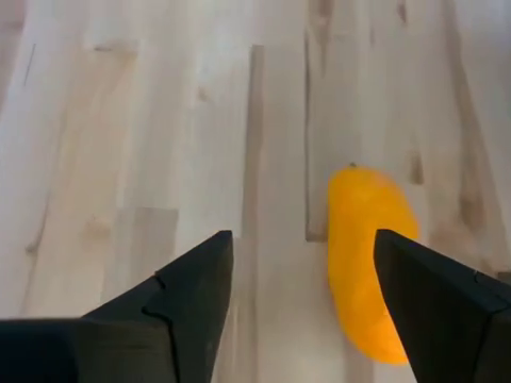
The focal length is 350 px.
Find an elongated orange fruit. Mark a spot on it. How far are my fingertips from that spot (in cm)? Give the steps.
Where the fingertips would meet: at (312, 248), depth ≈ 10.9 cm
Elongated orange fruit: at (369, 207), depth ≈ 19.8 cm
Ahead = object depth - fingertip depth = 19.8 - 10.9 = 8.9 cm
Right of the fingertips ≈ 4.1 cm
Down from the fingertips ≈ -0.8 cm
Distance = √(ahead² + right² + down²) = √(8.9² + 4.1² + (-0.8)²) = 9.8 cm
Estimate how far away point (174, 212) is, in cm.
23.6
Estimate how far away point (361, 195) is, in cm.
20.3
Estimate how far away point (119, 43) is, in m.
0.268
